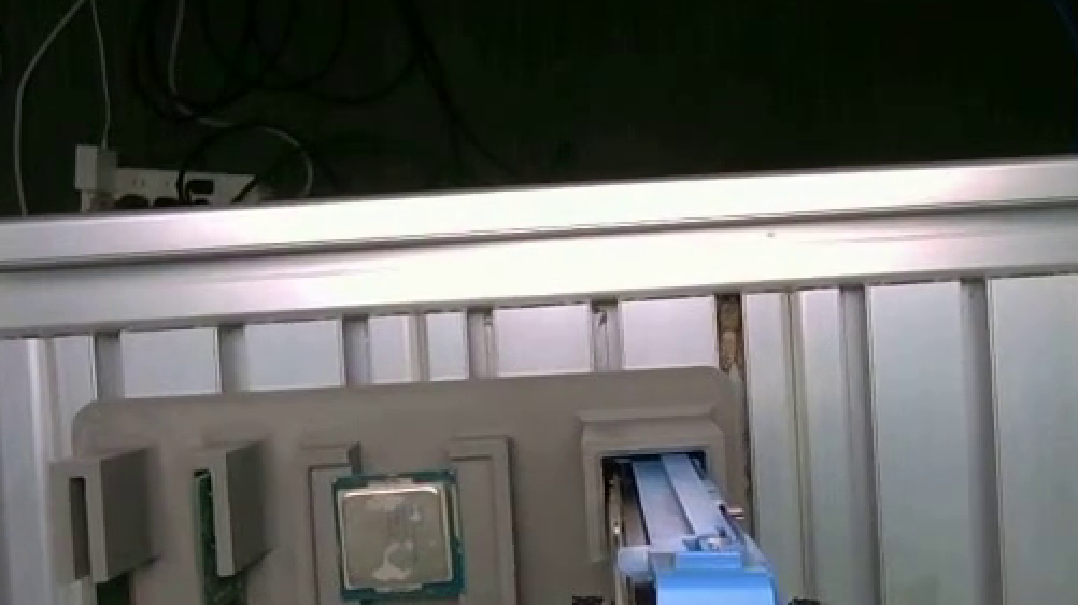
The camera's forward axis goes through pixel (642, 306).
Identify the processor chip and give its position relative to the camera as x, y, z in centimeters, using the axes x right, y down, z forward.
(-7.2, 6.8, 25.3)
